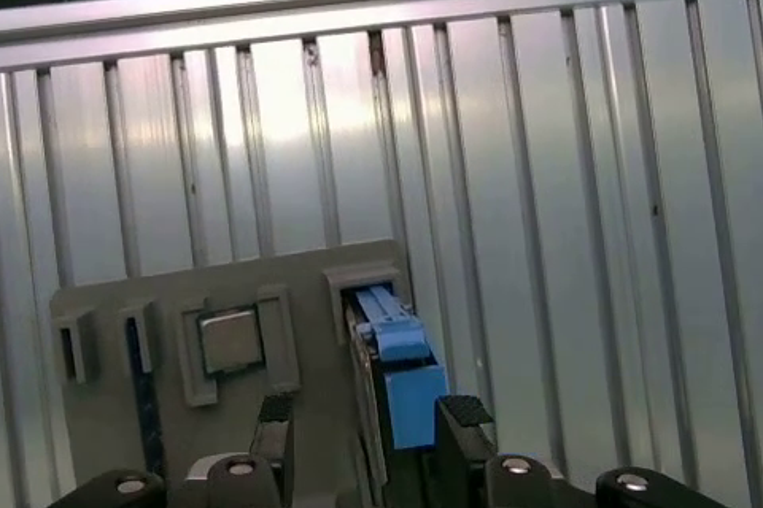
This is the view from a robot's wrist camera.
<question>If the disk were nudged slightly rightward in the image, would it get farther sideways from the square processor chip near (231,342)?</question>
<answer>yes</answer>
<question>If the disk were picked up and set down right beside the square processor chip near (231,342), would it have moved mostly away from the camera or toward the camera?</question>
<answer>away from the camera</answer>
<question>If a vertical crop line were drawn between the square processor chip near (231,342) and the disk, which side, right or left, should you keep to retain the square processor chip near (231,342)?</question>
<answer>left</answer>
